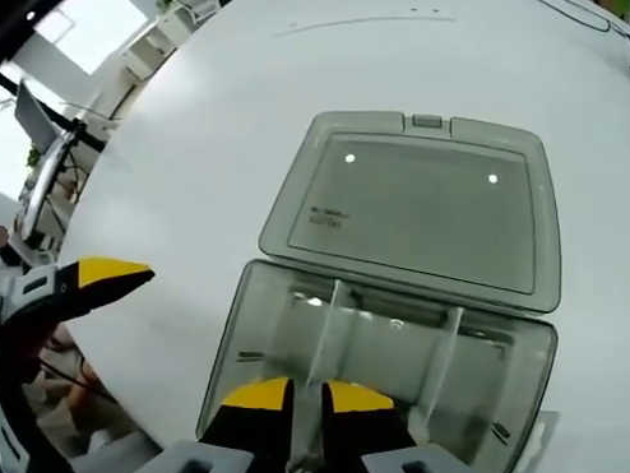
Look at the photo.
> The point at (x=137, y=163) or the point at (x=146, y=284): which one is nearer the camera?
The point at (x=146, y=284).
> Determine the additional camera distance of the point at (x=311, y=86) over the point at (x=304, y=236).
4.1 inches.
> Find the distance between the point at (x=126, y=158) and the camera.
15.4 inches.
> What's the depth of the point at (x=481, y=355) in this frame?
4.7 inches.
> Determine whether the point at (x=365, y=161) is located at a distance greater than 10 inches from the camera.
No.
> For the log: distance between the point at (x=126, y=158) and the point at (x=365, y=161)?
17.5 inches.
